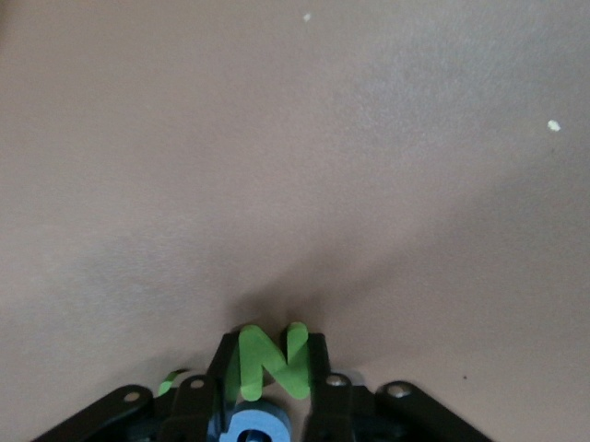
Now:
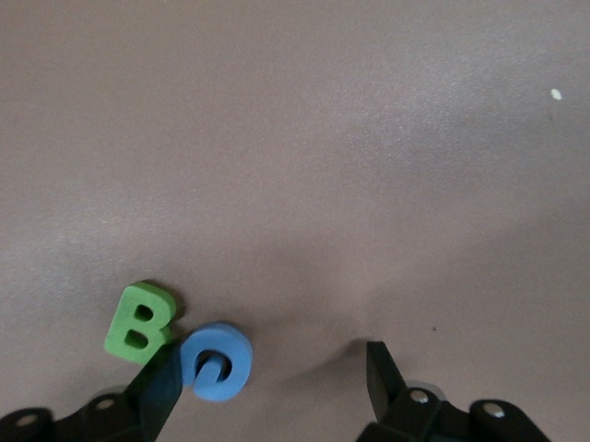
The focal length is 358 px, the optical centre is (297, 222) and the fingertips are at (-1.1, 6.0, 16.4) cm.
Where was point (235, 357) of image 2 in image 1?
[274, 434]
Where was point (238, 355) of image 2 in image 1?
[277, 433]
